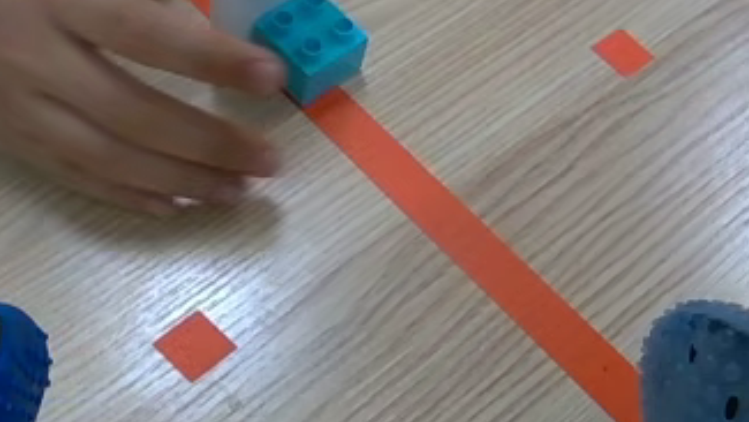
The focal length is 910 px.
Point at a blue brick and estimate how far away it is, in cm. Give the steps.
Pixel: (319, 44)
Edge pixels: (285, 2), (340, 81)
Span in the image = sqrt((340 - 285)**2 + (81 - 2)**2) = 96 px
True span ~ 3.6 cm
Distance = focal length * true span / span in the image = 910 * 3.6 / 96 = 34.1 cm
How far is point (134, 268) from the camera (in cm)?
31.3
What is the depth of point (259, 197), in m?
0.33
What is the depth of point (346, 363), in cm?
30.0
